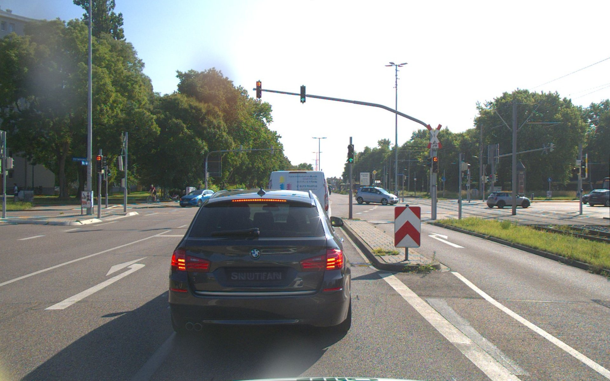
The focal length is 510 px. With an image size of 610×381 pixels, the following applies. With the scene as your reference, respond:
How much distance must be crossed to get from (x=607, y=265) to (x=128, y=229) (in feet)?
53.2

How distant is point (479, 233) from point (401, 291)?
10749 millimetres

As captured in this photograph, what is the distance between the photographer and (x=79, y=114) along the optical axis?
49.0 metres

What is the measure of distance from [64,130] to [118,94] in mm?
8886

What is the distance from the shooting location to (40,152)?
55.6 metres

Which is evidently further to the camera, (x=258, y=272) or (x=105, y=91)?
(x=105, y=91)

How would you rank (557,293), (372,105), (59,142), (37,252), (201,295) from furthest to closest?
(59,142) > (372,105) > (37,252) > (557,293) > (201,295)

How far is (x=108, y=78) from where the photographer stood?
50396 mm

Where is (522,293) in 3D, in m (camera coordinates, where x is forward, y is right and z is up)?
(7.75, 3.21, -1.52)

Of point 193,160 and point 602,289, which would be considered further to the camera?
point 193,160

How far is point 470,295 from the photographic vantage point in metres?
7.53

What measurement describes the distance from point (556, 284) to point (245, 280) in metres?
6.12

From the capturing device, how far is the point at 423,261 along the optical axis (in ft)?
32.0

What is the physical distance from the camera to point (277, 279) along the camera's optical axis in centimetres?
456

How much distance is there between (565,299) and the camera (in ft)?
24.4

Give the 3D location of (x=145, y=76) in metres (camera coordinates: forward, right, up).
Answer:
(59.34, -19.08, 12.18)

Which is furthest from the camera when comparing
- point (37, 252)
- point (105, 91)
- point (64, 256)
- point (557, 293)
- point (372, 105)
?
point (105, 91)

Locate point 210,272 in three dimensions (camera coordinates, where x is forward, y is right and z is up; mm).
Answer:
(4544, -883, -722)

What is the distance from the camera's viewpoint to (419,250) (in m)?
11.7

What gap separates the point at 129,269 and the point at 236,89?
61.7m

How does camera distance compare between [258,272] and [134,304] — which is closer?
[258,272]

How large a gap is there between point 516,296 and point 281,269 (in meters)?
4.49

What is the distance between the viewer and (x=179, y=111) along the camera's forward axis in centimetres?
5715
